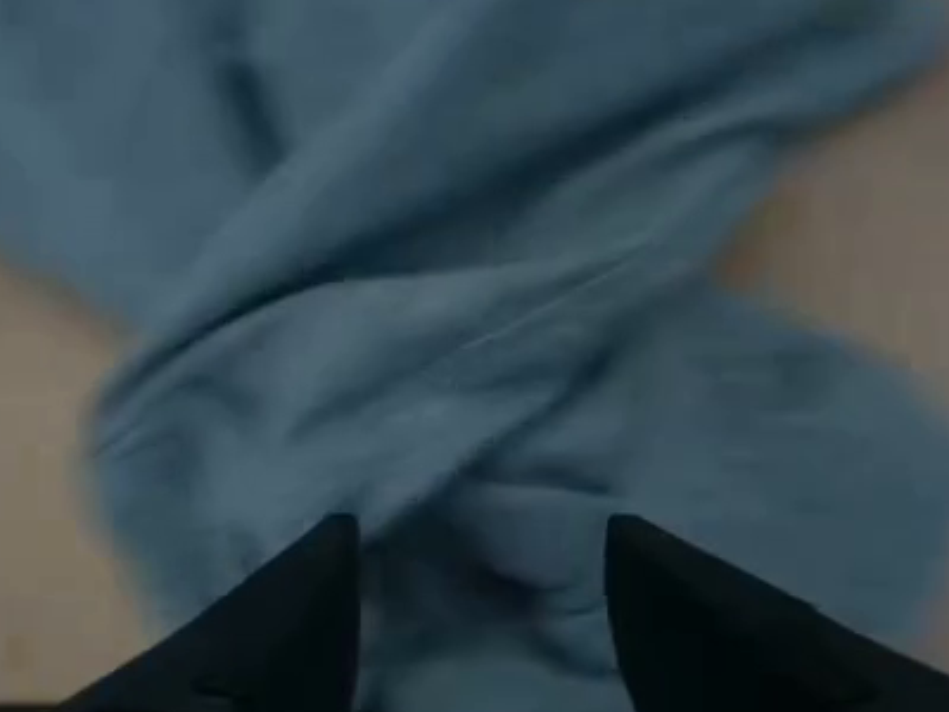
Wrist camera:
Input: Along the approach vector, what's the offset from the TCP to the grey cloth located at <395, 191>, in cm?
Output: about 6.3cm
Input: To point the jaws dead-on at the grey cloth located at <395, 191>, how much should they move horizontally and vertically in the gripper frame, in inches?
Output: left 0.6in and up 1.8in
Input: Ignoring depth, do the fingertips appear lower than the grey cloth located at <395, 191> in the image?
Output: yes
